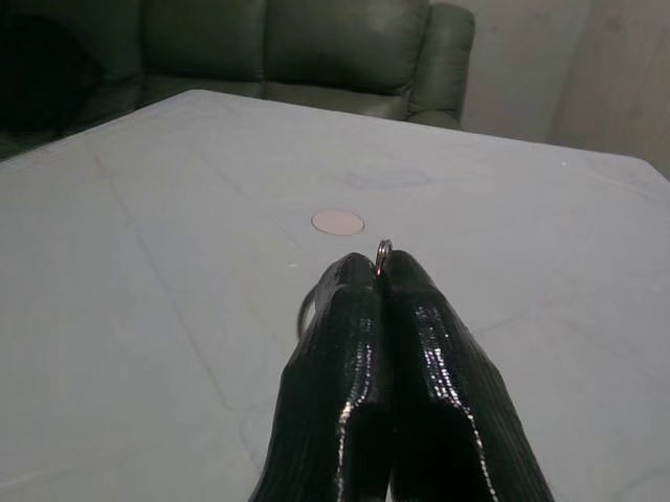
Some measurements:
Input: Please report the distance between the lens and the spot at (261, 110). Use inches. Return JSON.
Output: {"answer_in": 33.5}
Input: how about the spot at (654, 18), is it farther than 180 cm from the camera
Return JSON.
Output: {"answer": false}
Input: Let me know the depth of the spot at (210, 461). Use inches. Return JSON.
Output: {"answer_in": 7.8}
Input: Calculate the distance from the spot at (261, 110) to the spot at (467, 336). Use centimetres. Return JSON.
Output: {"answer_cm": 84.9}
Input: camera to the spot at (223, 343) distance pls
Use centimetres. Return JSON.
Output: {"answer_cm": 26.3}
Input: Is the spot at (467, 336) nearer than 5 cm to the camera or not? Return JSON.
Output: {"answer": false}
